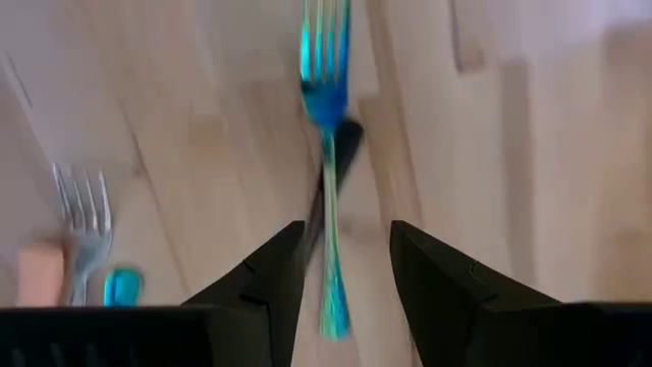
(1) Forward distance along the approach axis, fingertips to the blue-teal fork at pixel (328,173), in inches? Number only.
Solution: 3.4
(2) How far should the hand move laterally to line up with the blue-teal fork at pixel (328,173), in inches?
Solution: left by 0.3
